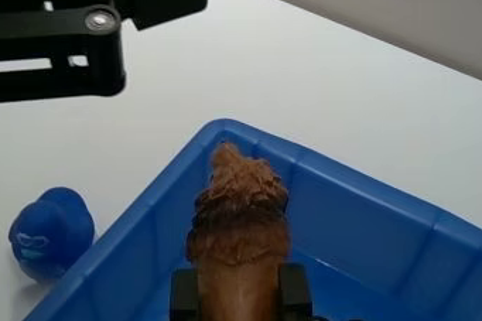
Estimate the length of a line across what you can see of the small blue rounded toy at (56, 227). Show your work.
True size ≈ 4.7 cm
Edge pixels: (20, 264), (83, 201)
Apparent size = sqrt((83 - 20)^2 + (264 - 201)^2) = 89 px
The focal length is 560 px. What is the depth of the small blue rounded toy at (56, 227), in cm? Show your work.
Distance = focal length * true size / apparent size = 560 * 4.7 / 89 = 29.6 cm
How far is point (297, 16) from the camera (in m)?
0.510
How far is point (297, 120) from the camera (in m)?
0.415
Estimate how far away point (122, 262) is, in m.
0.257
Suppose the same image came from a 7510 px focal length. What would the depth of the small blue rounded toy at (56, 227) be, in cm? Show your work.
Distance = focal length * true size / apparent size = 7510 * 4.7 / 89 = 396.6 cm
